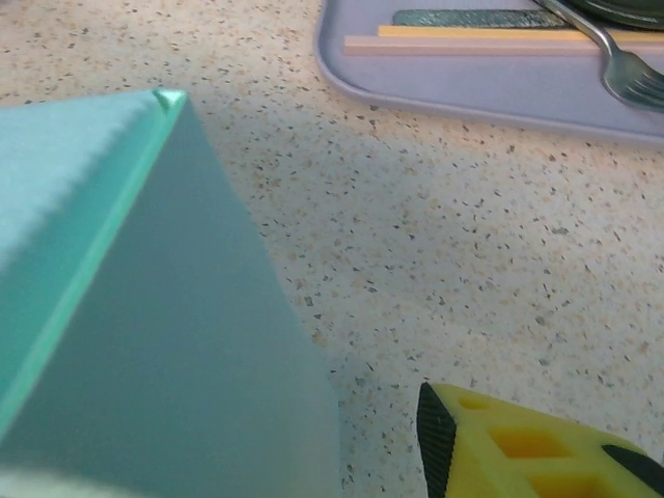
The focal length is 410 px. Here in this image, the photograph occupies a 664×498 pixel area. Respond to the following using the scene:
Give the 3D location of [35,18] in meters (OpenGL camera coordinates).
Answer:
(-0.171, 0.135, -0.231)

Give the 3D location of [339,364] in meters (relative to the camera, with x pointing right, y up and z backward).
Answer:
(0.003, -0.047, -0.171)

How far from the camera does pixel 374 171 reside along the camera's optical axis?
0.198 meters

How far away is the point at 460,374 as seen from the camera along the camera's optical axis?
0.554 feet

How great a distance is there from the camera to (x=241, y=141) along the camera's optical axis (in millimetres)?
204

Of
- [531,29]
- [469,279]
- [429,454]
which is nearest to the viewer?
[429,454]

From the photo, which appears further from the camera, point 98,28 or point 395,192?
point 98,28

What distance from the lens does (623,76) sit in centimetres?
20.4

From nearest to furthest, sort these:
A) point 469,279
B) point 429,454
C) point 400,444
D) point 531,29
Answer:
point 429,454 → point 400,444 → point 469,279 → point 531,29

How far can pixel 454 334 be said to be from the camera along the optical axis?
0.174 meters

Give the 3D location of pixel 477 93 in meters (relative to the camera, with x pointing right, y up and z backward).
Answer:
(0.074, 0.082, -0.207)

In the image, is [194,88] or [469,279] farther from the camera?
[194,88]

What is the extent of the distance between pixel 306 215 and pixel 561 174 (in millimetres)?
125

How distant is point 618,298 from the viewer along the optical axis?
177 millimetres

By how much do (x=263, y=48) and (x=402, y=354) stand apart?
0.581ft

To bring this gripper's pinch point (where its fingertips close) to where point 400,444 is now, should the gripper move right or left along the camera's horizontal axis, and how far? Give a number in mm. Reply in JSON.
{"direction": "right", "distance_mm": 25}

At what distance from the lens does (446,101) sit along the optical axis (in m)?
0.206

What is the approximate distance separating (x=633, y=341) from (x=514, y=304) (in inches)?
2.03

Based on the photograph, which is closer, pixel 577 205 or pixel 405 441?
pixel 405 441

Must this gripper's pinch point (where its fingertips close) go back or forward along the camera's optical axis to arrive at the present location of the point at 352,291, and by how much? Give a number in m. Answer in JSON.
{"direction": "forward", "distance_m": 0.087}

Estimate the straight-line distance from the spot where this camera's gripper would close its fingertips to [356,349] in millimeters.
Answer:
80

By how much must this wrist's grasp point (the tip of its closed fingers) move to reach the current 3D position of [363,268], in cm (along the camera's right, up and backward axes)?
(1.2, 2.8, -9.0)

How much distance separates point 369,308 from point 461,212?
0.063m

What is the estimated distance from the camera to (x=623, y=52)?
0.675ft

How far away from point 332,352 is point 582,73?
19.2cm

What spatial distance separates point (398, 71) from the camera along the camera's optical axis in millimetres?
212

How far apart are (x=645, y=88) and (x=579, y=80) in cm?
3.1
